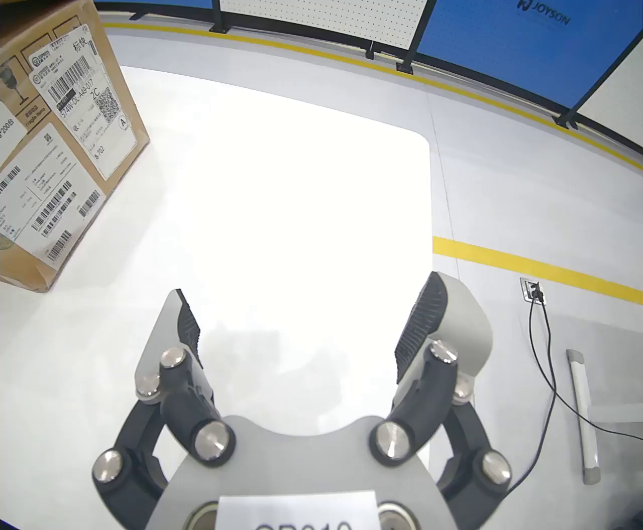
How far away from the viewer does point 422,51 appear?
71.48 inches

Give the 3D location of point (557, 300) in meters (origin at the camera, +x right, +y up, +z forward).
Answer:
(1.078, -0.179, 1.031)

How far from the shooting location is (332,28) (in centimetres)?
177.2

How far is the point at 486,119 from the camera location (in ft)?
5.729

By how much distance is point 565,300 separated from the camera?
1.045 meters

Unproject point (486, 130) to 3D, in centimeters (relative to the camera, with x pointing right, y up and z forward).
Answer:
(121.5, 93.3, 167.2)

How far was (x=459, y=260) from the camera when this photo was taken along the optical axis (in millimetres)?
1027

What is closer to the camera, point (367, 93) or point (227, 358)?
point (227, 358)

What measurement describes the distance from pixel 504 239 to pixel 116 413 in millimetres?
1474

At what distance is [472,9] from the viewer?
5.051 feet

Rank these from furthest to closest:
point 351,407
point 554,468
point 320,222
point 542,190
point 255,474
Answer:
point 542,190 > point 554,468 > point 320,222 > point 351,407 > point 255,474

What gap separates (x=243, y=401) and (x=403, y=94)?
212.1 cm

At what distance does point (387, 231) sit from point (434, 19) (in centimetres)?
230.9

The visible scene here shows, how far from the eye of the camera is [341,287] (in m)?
0.261

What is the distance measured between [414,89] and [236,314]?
7.227 ft

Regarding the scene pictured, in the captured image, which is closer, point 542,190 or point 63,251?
point 63,251

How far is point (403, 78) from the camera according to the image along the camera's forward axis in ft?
5.972

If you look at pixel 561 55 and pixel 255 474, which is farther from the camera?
pixel 561 55

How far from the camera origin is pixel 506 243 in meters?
1.150

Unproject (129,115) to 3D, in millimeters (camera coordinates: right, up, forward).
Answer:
(-229, 178, 284)

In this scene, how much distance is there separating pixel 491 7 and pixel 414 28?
0.532 meters

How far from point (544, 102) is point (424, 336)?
3044mm

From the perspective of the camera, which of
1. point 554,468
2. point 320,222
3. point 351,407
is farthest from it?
point 554,468
